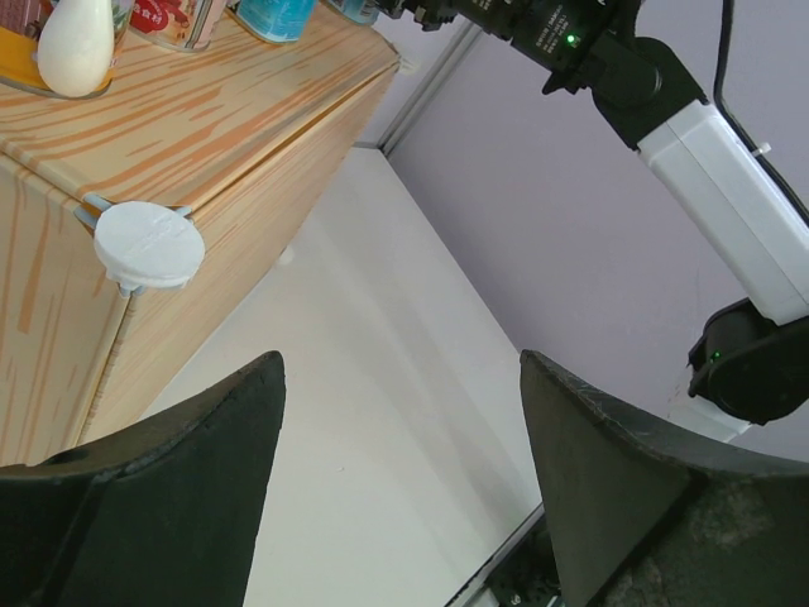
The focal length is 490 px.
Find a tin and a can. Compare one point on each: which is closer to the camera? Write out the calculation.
Tin: at (282, 24), depth: about 34.1 cm
Can: at (175, 24), depth: about 26.7 cm
Compare the depths: 26.7 < 34.1
Closer: can
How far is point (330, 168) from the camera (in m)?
0.539
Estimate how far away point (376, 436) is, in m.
0.599
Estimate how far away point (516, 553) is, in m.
0.604
